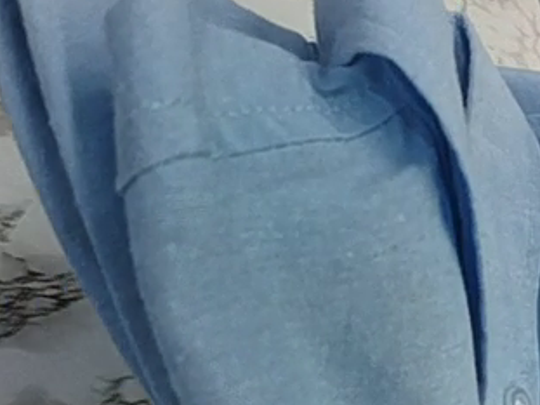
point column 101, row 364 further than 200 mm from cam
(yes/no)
Yes

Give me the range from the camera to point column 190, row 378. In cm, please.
8.2 cm

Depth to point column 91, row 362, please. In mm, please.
257 mm

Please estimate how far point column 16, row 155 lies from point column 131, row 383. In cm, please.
12.1 cm

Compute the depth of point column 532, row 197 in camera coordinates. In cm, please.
17.6 cm

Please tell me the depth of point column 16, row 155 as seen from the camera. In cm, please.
26.5 cm

